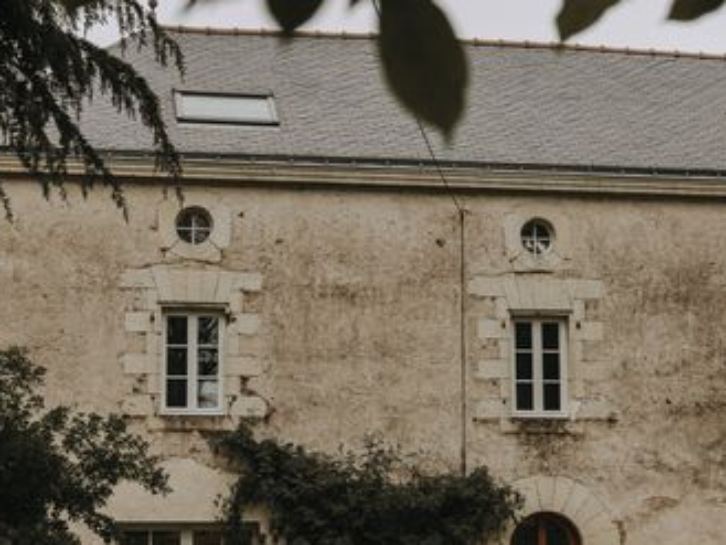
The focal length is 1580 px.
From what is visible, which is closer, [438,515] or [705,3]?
[705,3]

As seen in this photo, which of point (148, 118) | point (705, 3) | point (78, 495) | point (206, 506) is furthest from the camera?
point (206, 506)

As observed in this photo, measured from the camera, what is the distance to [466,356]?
16161mm

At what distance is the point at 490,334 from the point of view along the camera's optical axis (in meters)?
16.2

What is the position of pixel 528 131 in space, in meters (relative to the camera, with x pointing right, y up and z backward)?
(1.83, 1.56, -17.46)

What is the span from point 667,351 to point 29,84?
432 inches

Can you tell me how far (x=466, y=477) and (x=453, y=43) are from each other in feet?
49.2

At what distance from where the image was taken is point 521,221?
649 inches

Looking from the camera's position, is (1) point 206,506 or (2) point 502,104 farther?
(2) point 502,104

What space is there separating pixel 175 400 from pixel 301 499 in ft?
5.45

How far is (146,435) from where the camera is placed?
15.5 meters

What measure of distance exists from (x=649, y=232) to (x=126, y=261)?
17.9 feet

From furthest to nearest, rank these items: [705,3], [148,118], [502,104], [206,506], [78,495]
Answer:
[502,104] → [206,506] → [78,495] → [148,118] → [705,3]

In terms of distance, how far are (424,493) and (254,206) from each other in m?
3.39

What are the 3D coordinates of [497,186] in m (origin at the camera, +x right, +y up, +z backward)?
(1.40, 0.90, -16.45)

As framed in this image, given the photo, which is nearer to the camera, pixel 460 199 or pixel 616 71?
pixel 460 199

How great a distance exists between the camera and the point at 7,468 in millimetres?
9469

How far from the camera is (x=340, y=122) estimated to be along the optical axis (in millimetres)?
17239

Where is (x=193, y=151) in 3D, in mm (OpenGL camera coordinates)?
(-1703, 1216, -16095)

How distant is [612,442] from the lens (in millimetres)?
16137

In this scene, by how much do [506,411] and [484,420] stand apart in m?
0.25

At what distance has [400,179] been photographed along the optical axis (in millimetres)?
16331

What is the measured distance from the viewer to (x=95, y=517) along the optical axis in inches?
384
